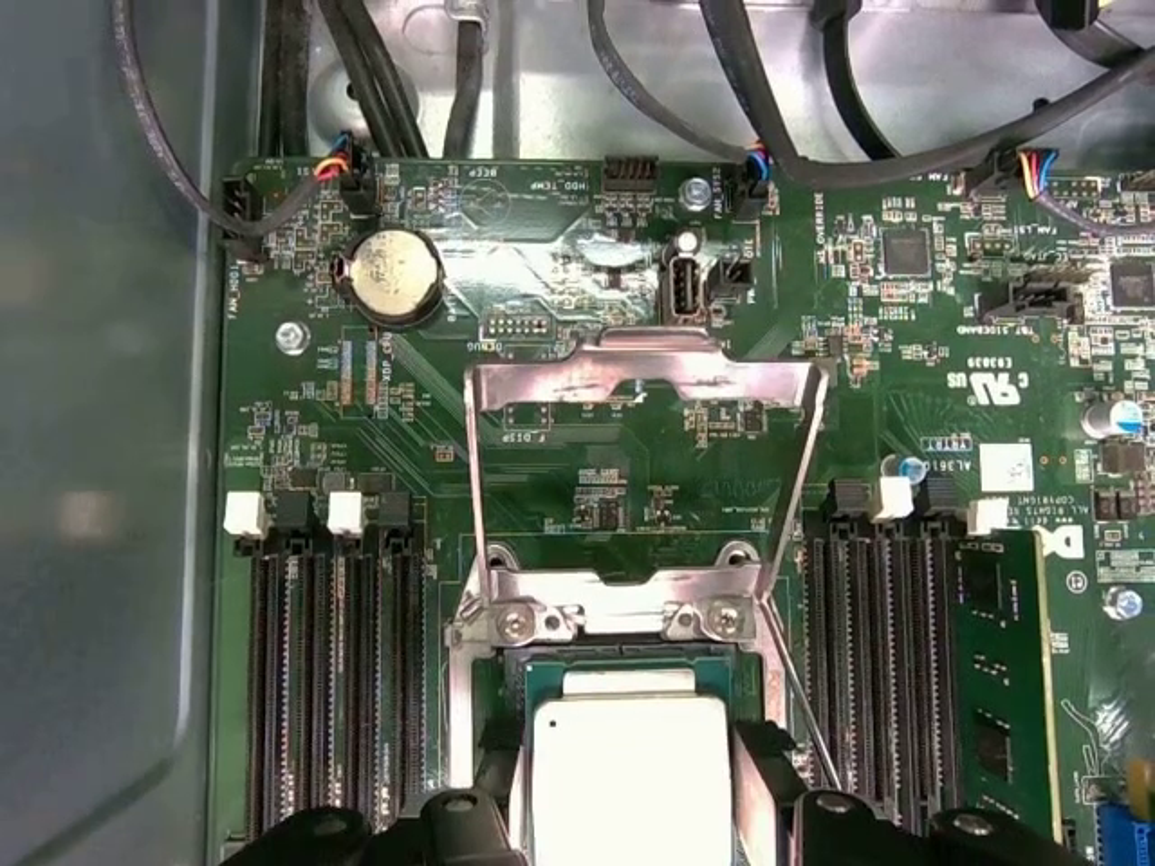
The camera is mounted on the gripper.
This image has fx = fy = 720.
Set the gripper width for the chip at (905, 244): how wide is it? Approximately 12 millimeters
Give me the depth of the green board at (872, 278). Approximately 173 millimeters
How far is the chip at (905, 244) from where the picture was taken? Approximately 174 millimeters
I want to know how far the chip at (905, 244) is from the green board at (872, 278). Approximately 12 millimeters
